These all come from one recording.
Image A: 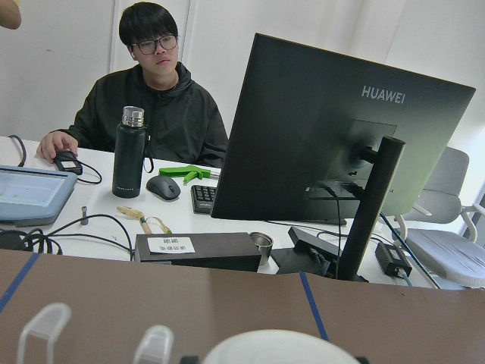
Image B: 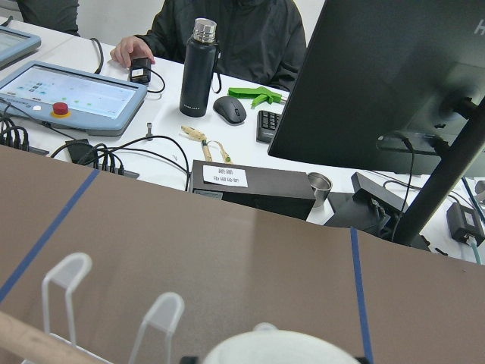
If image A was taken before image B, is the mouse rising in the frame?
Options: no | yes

yes

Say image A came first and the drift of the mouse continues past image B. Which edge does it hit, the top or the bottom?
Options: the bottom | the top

the top

